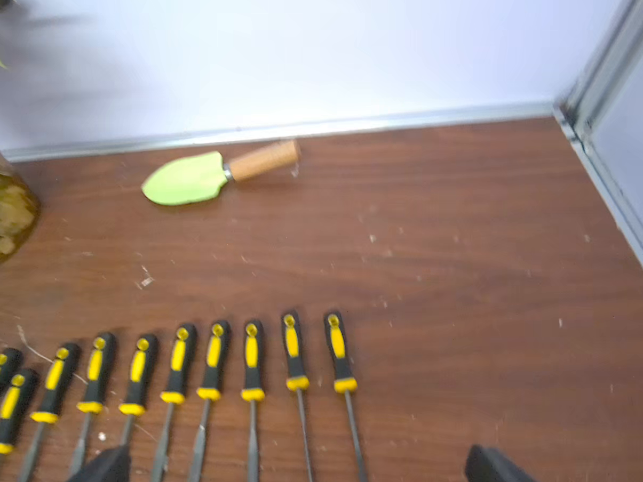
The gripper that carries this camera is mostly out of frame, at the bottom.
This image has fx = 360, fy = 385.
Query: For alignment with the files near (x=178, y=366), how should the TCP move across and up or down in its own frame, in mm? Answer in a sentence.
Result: To center the files near (x=178, y=366) on the tool axis, the gripper moves 88 millimeters to the left and 120 millimeters down.
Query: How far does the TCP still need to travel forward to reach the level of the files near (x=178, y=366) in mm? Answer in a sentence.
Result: The forward offset of the files near (x=178, y=366) from the gripper's fingertips along the gripper's axis is 175 millimeters.
